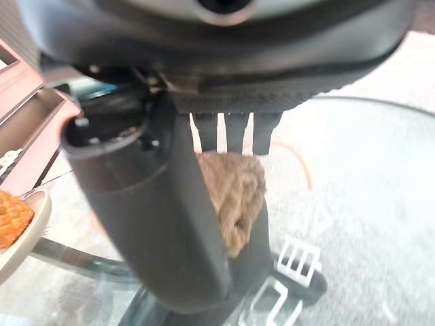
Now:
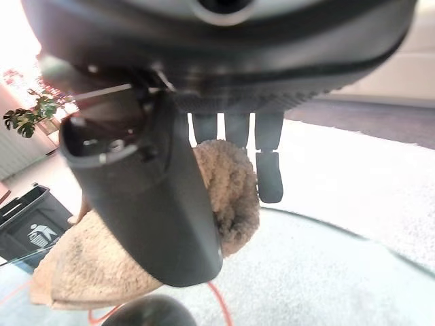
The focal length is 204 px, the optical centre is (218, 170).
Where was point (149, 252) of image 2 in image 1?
on the gripper
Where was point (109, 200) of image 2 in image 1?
on the gripper
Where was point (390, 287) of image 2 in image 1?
out of view
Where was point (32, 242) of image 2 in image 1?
hidden
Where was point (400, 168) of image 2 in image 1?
out of view
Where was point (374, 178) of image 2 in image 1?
out of view
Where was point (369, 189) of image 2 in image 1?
out of view
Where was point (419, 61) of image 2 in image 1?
out of view
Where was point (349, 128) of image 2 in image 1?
out of view
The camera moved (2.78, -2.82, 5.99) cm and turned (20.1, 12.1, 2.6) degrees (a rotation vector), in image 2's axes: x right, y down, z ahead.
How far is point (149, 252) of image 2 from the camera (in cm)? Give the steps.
Match in image 1: it moves with the camera, so can't triangulate
Depth by eye ≈ 7.6 cm
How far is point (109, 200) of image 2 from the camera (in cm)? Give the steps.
Match in image 1: it moves with the camera, so can't triangulate
Depth by eye ≈ 6.1 cm
